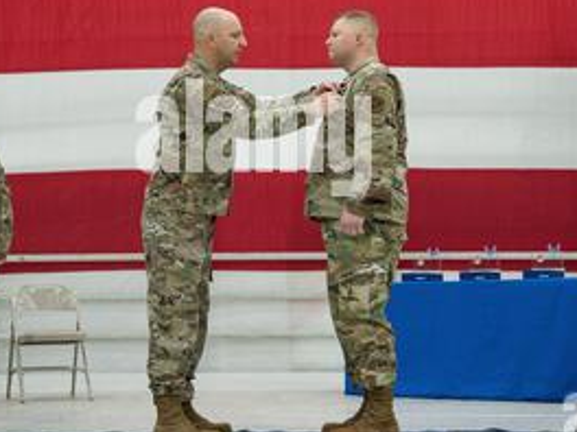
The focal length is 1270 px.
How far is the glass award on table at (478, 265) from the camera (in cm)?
720.3
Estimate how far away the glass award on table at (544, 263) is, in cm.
713.9
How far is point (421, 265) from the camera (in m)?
6.934
